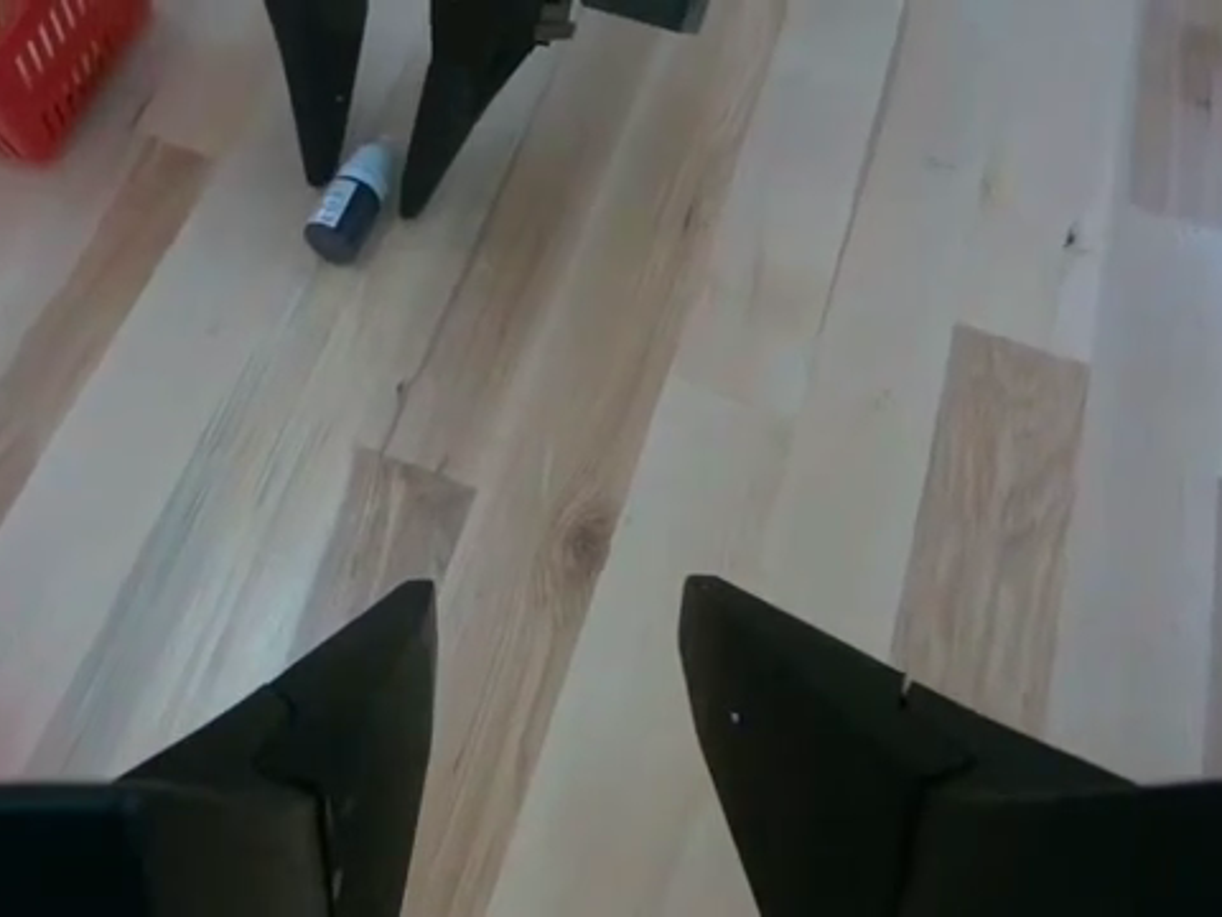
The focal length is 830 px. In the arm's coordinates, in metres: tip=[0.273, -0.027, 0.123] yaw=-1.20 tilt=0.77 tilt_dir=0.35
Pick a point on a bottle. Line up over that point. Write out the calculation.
Bottle: pixel (350, 199)
Spot straight below the gripper: (521, 730)
Offset right in the image ≈ -0.057 m
Offset up in the image ≈ 0.166 m
Image right, in the arm's axes = (cos(yaw), sin(yaw)) = (cos(-1.20), sin(-1.20)) = (0.362, -0.932)
Image up, in the arm's axes = (-sin(yaw), cos(yaw)) = (0.932, 0.362)
Move = offset right * image right + offset up * image up = -0.057 * (0.362, -0.932) + 0.166 * (0.932, 0.362) = (0.134, 0.113) m
New position = tip + move = (0.273, -0.027) + (0.134, 0.113) = (0.407, 0.086) m
Distance to move = sqrt(0.134^2 + 0.113^2) = 0.175 m
Lined up before moving (within 0.02 m)? 0.175 >= 0.02, so no
